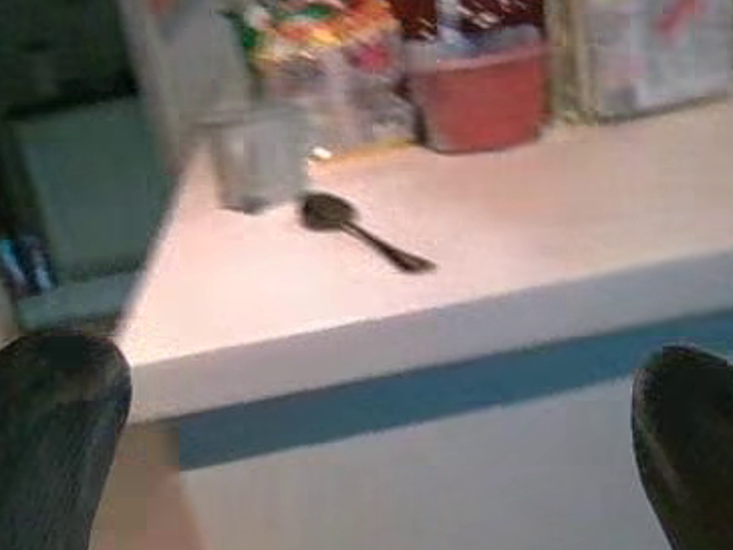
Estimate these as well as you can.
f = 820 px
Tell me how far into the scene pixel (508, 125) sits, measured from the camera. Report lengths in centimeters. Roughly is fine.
72 cm.
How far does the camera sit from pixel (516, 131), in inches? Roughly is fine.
29 in.
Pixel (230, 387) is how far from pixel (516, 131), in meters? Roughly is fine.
0.41 m.
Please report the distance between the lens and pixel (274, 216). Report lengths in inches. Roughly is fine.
26 in.
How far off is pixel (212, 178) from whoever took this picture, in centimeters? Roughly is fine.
84 cm.
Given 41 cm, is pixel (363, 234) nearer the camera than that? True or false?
False.
